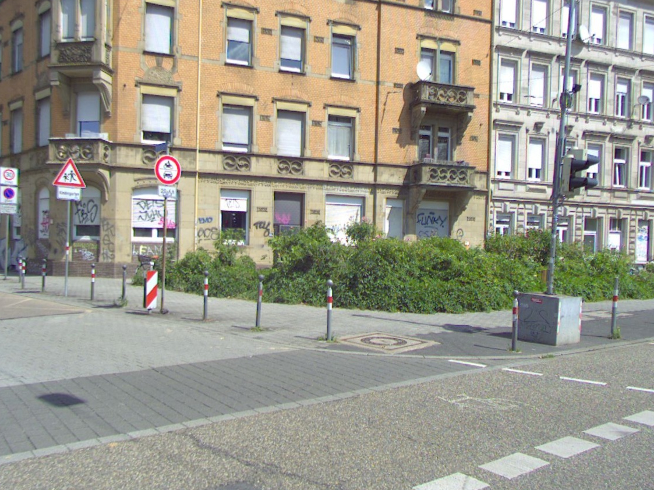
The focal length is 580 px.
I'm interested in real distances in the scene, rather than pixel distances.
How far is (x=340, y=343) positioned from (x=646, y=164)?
2911cm

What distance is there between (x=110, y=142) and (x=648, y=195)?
2719 cm

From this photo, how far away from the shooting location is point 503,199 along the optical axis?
1126 inches

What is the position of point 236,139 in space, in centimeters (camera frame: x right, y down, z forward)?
(-368, -408, 2316)

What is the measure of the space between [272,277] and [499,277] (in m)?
6.08

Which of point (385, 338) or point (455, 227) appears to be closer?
point (385, 338)

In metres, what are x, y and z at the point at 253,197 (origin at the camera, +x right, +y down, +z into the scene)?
(-3.02, -1.84, 23.28)

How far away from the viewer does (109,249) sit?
21.0 metres

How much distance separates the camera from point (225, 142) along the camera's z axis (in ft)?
75.4

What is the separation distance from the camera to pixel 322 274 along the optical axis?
48.8 feet

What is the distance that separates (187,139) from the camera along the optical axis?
22026 millimetres

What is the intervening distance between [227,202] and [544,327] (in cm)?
1556

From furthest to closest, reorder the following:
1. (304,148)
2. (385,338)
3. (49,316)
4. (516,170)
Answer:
(516,170) > (304,148) > (49,316) > (385,338)

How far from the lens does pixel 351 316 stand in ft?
38.8

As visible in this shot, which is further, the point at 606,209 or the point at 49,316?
the point at 606,209

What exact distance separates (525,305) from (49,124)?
18965 mm

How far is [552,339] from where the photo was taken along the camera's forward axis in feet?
31.7

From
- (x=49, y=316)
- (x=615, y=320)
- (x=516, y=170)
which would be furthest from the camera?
(x=516, y=170)

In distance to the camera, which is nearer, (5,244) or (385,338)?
(385,338)

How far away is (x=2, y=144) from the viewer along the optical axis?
24.8 metres

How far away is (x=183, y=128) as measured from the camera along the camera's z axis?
2199 cm

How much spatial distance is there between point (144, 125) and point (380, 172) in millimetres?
10141

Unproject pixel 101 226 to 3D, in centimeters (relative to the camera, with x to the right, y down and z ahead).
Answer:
(-840, -65, 2098)
